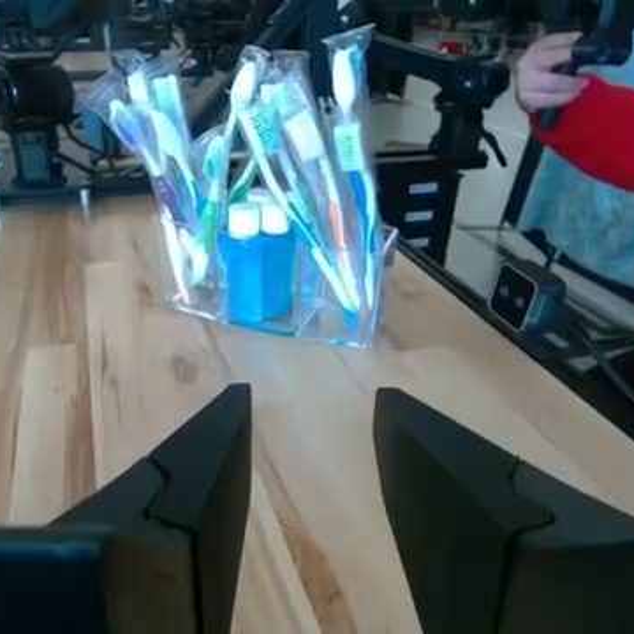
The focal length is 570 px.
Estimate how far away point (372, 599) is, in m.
0.243
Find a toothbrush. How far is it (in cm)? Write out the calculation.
Position in the image: (347, 131)
Edges: (337, 52), (374, 294)
Size in the image = √((374 - 337)² + (294 - 52)²) = 245 px
Physical size ≈ 16.0 cm
Depth = focal length × physical size / size in the image = 570 × 16.0 / 245 = 37.2 cm
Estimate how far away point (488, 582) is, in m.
0.064
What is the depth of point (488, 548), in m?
0.063
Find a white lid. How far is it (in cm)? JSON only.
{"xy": [245, 212], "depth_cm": 40.7}
